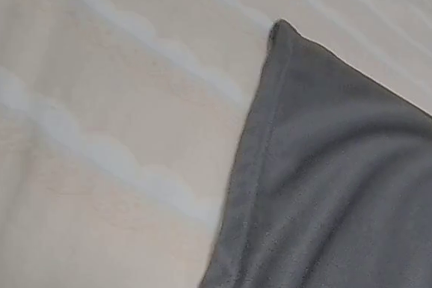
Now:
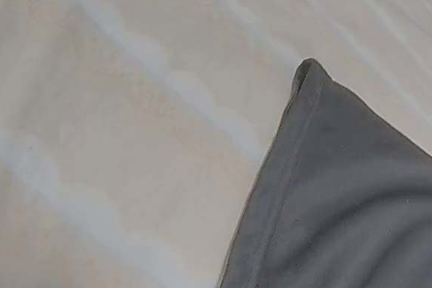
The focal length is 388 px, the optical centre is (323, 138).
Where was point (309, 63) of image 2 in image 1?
[279, 24]
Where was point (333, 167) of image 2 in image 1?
[311, 108]
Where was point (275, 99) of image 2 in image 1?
[253, 56]
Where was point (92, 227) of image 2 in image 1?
[110, 165]
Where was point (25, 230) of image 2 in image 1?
[55, 171]
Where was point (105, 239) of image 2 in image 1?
[123, 174]
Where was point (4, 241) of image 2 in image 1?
[38, 181]
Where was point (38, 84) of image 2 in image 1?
[51, 58]
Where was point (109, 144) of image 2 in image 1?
[116, 100]
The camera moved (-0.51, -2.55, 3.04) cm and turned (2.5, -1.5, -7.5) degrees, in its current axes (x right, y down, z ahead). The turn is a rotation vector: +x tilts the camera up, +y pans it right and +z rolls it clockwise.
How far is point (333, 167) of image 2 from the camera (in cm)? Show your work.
Match in image 1: (311, 108)
Lens distortion: small
With the camera's turn undone = (311, 108) rotated by (-2.5, 1.5, 7.5) degrees = (324, 124)
Disparity in y = 124 − 167 = -43 px
Pixels from centre = 124 − 138 = -14 px
Depth = (focal length × move down − pixels from centre × move ahead) / disparity = (388 × (-2.55) − (-14) × 3.04) / (-43) = (-989.4 − (-42.56)) / (-43) = -946.84 / (-43) = 22.0 cm
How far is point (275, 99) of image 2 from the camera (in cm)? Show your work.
Match in image 1: (253, 56)
Lens distortion: small
With the camera's turn undone = (253, 56) rotated by (-2.5, 1.5, 7.5) degrees = (274, 66)
Disparity in y = 66 − 99 = -33 px
Pixels from centre = 66 − 138 = -72 px
Depth = (focal length × move down − pixels from centre × move ahead) / disparity = (388 × (-2.55) − (-72) × 3.04) / (-33) = (-989.4 − (-218.88)) / (-33) = -770.52 / (-33) = 23.3 cm
